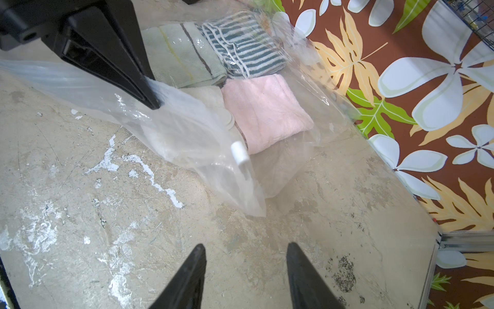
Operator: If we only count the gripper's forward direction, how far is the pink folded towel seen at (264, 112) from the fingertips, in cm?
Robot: Close to 31.4 centimetres.
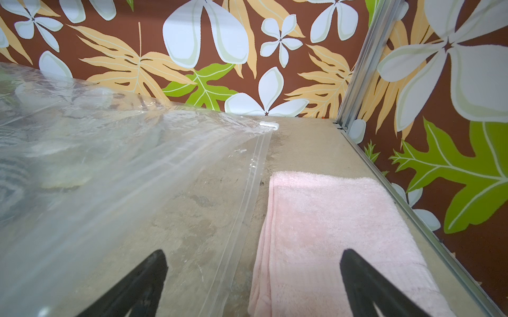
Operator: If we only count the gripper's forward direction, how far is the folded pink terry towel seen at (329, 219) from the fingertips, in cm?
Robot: Close to 9.2 centimetres.
